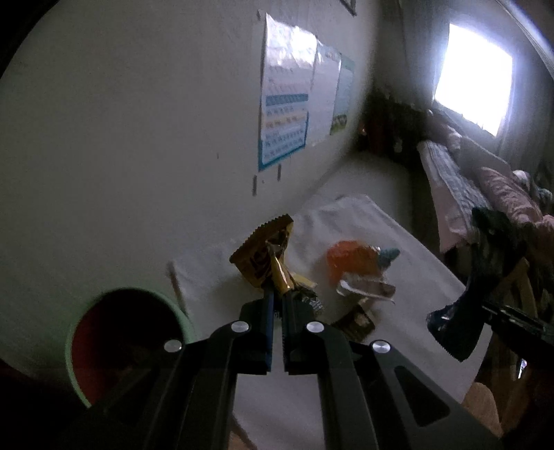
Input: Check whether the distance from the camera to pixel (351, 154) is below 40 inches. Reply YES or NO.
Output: NO
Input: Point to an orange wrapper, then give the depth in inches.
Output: (353, 259), 14 inches
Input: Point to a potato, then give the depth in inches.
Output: no potato visible
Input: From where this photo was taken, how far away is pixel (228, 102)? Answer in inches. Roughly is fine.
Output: 19 inches
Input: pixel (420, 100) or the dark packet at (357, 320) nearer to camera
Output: the dark packet at (357, 320)
